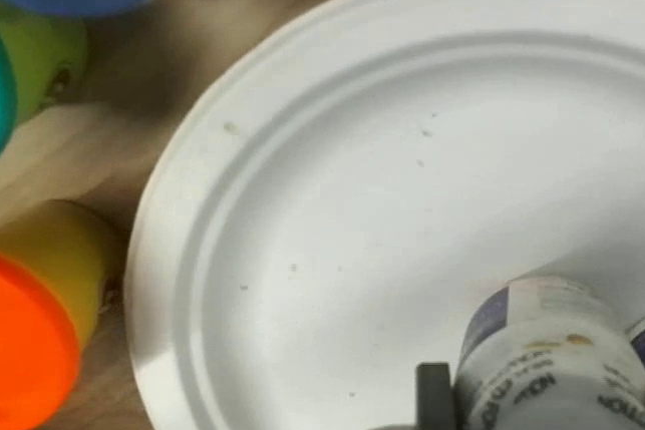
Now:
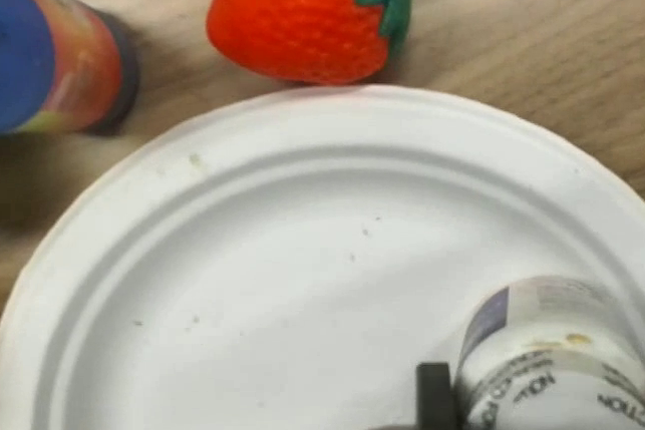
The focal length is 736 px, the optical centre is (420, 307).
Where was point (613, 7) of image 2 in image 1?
out of view
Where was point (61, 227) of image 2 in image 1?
[204, 103]
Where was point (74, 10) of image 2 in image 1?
out of view
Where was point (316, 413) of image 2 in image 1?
[493, 257]
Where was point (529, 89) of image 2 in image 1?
out of view
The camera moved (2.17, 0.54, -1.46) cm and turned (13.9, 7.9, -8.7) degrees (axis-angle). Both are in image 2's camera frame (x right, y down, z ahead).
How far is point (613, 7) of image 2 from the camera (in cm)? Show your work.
Match in image 1: out of view, so can't triangulate
Depth by eye ≈ 20.1 cm
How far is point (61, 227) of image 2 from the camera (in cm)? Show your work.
Match in image 1: (204, 103)
Lens distortion: small
Without the rotation = (204, 103) rotated by (-13.9, -7.9, 8.7) degrees = (121, 243)
Disparity in x = 121 − 61 = 60 px
Pixels from centre = 121 − 420 = -299 px
Depth = (focal length × move right − pixels from centre × move ahead) ÷ disparity = (736 × 2.17 − (-299) × (-1.46)) ÷ 60 = (1597.12 − 436.54) ÷ 60 = 1160.58 ÷ 60 = 19.3 cm
